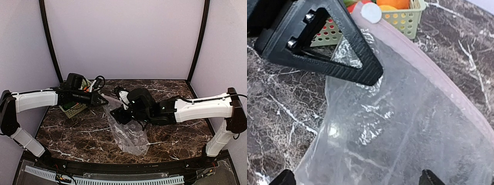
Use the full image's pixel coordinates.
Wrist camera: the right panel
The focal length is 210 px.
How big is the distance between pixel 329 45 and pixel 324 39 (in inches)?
0.85

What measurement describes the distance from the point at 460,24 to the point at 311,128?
1.287 ft

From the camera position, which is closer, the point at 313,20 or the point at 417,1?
the point at 313,20

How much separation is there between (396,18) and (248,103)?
1.056 ft

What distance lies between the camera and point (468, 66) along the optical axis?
371 mm

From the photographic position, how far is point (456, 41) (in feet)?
1.33

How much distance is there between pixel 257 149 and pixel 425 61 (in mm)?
296

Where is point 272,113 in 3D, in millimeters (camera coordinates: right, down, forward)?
(-172, 40, 336)

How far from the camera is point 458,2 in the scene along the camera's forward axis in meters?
0.48

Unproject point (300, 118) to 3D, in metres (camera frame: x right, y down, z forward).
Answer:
(-0.116, 0.044, 0.330)

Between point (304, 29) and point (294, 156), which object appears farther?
point (294, 156)

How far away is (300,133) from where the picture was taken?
0.32 m

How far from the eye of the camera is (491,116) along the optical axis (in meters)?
0.32

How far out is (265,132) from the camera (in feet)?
1.04

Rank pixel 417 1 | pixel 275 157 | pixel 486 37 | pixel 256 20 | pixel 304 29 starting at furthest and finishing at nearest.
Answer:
pixel 486 37 > pixel 417 1 > pixel 275 157 > pixel 304 29 > pixel 256 20

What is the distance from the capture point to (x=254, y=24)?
0.10 metres

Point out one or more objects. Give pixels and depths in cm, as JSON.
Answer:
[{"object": "basket", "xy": [407, 16], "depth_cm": 35.2}]

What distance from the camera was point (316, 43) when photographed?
1.322 ft
